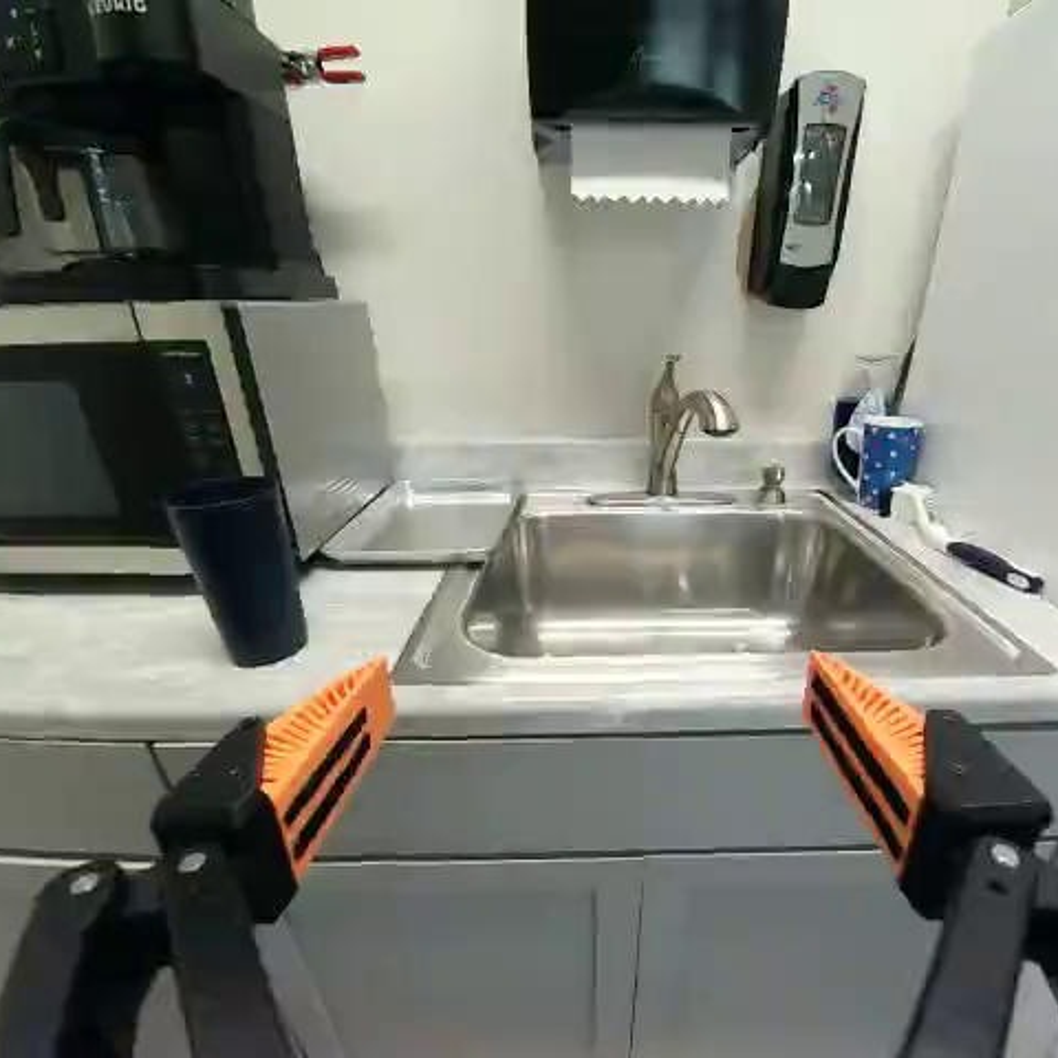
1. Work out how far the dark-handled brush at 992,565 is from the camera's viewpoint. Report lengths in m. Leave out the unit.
0.659
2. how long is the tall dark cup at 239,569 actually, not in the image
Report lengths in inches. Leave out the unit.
7.4
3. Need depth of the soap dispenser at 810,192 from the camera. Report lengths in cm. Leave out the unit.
74.8
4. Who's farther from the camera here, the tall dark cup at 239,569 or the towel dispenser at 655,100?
towel dispenser
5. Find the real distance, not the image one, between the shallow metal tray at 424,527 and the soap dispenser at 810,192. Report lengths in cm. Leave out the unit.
74.8
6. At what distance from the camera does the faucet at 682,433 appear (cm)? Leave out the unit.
83.6
